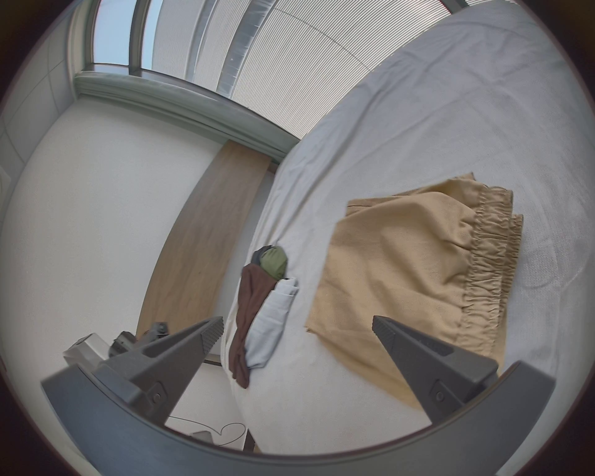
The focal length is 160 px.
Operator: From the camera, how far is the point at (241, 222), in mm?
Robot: 998 mm
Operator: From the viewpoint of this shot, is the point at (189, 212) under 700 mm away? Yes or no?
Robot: No
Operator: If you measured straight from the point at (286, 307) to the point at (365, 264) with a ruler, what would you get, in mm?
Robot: 247 mm
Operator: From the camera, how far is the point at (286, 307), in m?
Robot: 0.364 m
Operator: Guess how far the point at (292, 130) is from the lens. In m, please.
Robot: 1.051 m
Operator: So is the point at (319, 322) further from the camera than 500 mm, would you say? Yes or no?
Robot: No
